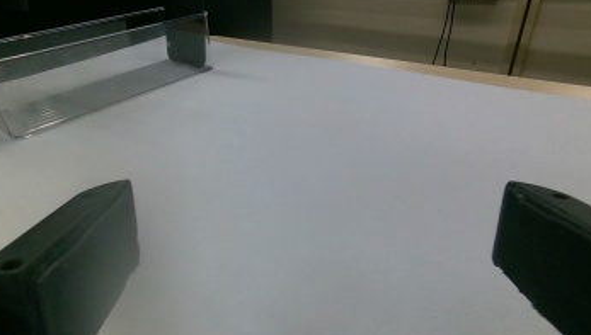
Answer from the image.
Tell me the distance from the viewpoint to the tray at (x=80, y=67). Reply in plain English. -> Seen from the camera, the tray at (x=80, y=67) lies at a depth of 35.9 cm.
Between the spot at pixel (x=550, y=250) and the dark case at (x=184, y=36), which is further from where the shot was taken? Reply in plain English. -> In terms of distance to the camera, between the dark case at (x=184, y=36) and the spot at pixel (x=550, y=250) the larger belongs to the dark case at (x=184, y=36).
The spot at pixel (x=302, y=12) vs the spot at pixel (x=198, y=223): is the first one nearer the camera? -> No.
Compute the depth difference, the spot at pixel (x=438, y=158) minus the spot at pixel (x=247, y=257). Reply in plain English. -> The depth of the spot at pixel (x=438, y=158) exceeds that of the spot at pixel (x=247, y=257) by 7.6 cm.
